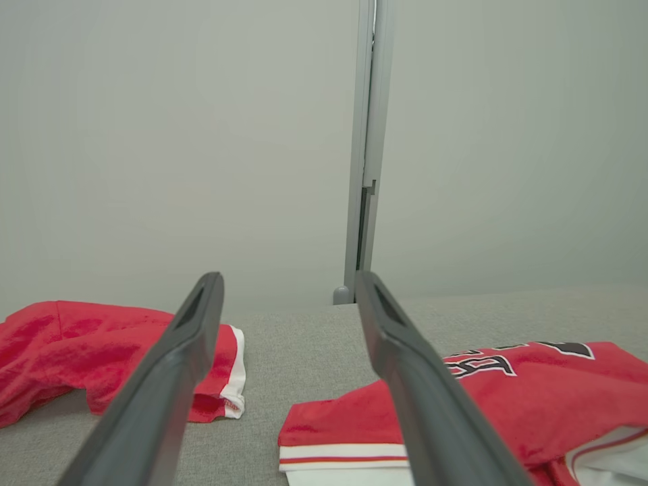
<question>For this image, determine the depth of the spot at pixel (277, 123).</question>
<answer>~68.1 cm</answer>
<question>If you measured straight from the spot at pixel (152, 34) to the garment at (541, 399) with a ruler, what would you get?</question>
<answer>~76.5 cm</answer>
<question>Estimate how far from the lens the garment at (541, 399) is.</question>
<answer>~25.4 cm</answer>
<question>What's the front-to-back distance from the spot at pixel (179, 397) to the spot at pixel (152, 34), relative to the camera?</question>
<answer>~51.6 cm</answer>
